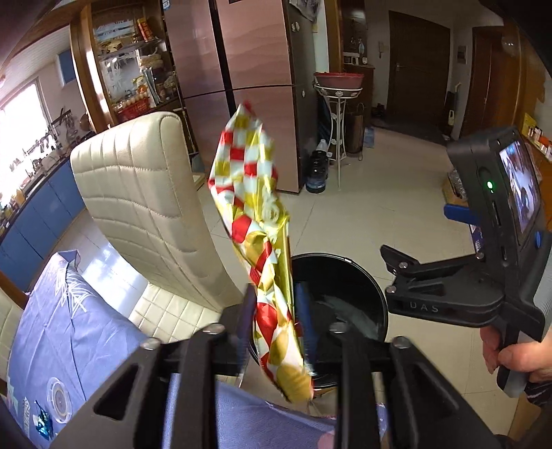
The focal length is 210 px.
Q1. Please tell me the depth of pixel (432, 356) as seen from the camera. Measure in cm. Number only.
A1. 70.9

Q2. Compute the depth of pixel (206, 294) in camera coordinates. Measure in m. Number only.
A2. 0.405

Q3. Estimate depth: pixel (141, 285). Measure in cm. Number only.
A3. 118.2

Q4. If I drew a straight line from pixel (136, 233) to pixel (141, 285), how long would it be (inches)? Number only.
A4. 42.7

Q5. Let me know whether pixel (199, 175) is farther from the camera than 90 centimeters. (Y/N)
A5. Y

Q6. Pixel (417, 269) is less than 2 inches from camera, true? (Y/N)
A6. N

